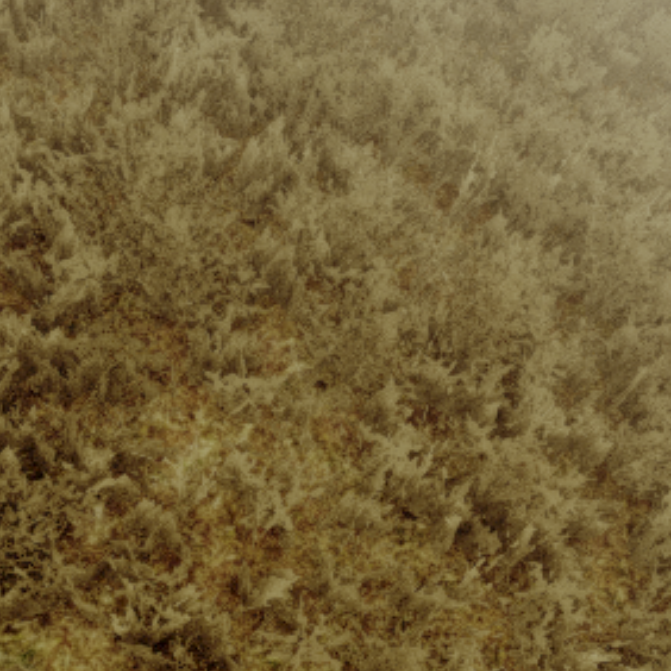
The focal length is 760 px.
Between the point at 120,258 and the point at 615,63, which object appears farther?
the point at 615,63

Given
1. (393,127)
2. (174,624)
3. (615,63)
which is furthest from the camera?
(615,63)

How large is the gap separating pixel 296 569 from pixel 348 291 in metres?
1.51

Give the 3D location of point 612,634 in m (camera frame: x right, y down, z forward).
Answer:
(1.41, 1.52, 3.69)

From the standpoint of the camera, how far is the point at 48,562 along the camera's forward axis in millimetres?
2655

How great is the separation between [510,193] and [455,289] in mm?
823

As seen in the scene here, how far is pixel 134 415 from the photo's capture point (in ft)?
11.1

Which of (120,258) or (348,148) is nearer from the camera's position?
(120,258)

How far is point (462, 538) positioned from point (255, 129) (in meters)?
2.78

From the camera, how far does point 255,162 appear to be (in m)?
4.35

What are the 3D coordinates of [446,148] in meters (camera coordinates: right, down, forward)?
(0.68, -1.12, 4.87)

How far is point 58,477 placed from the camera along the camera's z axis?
3238 mm

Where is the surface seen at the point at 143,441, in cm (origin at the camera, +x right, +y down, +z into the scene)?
(-79, 45, 314)

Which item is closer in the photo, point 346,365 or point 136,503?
point 136,503

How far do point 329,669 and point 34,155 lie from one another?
2.80 meters

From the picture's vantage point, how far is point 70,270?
3528 mm

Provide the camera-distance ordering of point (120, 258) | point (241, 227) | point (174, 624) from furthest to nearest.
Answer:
1. point (241, 227)
2. point (120, 258)
3. point (174, 624)

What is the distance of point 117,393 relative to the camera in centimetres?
341

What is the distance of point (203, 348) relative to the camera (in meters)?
3.51

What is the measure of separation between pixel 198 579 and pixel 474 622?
4.36 feet

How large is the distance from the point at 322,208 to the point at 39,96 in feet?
5.93

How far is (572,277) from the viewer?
4859mm

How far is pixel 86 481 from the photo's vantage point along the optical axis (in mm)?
3072
